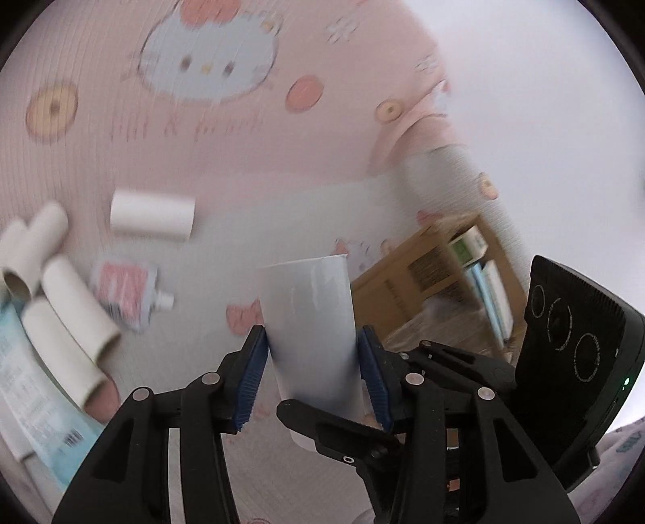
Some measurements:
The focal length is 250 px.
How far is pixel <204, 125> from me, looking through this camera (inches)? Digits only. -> 10
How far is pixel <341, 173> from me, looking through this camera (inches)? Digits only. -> 19
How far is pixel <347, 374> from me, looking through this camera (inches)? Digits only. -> 4
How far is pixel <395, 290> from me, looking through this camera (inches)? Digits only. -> 9
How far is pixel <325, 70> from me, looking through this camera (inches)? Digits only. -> 12
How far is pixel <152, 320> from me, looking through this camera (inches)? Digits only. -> 8
